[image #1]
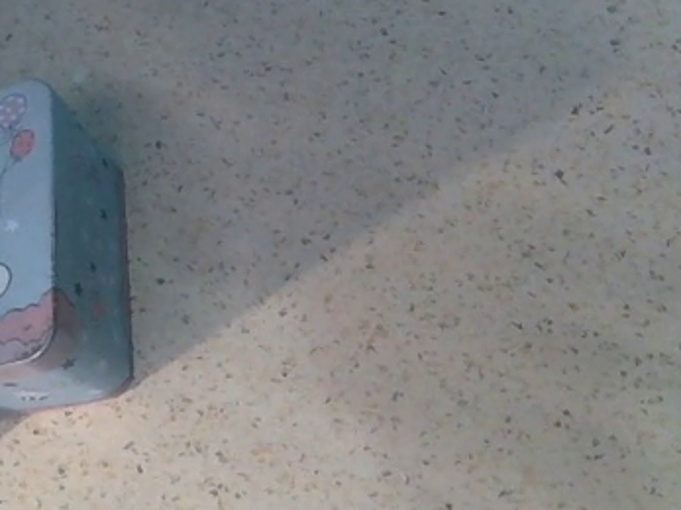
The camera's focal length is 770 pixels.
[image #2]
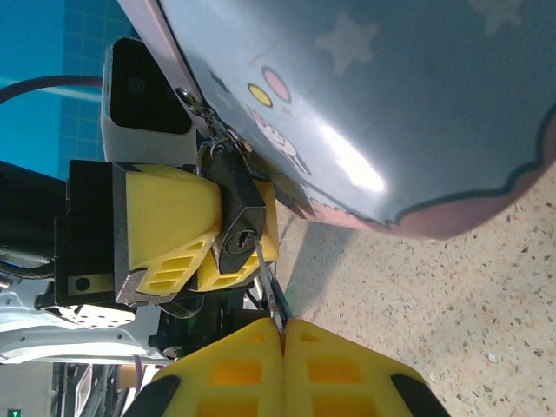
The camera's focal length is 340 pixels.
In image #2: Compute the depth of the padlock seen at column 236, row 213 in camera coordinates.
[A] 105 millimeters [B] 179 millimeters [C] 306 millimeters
A
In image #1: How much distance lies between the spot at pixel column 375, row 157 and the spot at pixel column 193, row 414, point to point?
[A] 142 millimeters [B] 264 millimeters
A
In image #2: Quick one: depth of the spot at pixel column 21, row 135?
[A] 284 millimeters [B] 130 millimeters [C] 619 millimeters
C
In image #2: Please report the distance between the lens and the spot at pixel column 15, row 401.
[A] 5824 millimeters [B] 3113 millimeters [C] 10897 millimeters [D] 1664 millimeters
B
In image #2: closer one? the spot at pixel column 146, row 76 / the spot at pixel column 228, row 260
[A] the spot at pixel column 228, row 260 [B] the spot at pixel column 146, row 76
A
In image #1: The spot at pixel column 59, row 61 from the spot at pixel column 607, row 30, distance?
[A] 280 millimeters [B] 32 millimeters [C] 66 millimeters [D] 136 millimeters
A
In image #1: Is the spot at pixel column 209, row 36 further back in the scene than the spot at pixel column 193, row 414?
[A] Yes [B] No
A
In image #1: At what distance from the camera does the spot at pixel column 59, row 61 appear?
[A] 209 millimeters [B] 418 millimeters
B
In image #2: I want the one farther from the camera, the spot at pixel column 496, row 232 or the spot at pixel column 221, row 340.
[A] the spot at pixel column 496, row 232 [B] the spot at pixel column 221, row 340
A
